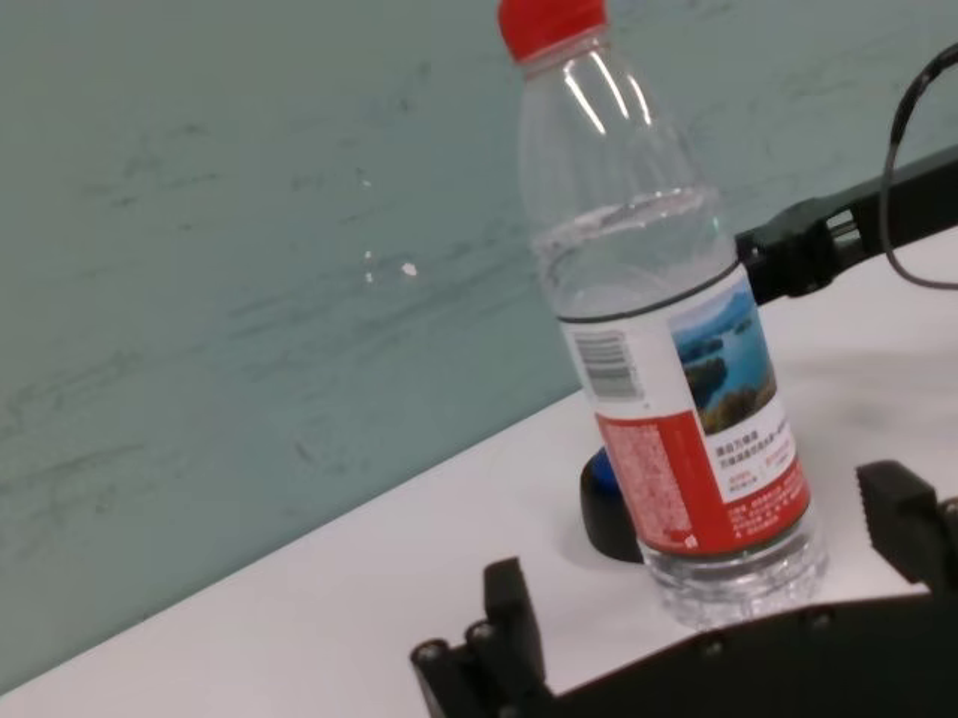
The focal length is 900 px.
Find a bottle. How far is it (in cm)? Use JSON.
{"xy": [644, 277], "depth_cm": 27.7}
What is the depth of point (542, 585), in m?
0.399
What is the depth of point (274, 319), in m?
0.530
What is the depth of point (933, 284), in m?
0.542
